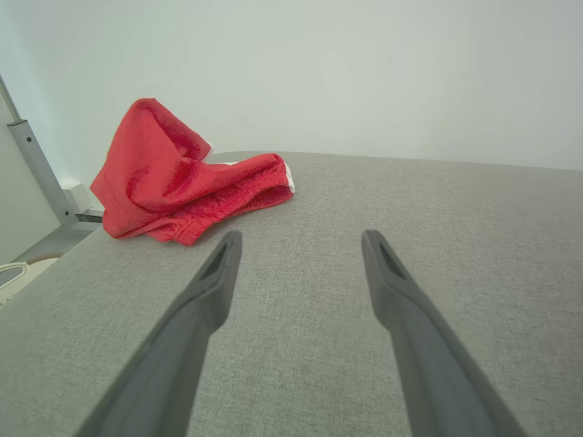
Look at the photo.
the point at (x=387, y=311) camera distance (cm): 8.4
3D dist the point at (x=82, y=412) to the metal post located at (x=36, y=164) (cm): 80.2
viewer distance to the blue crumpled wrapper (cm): not in view
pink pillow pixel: pink pillow not found
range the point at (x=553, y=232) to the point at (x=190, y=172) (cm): 35.9
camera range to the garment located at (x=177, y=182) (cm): 29.3
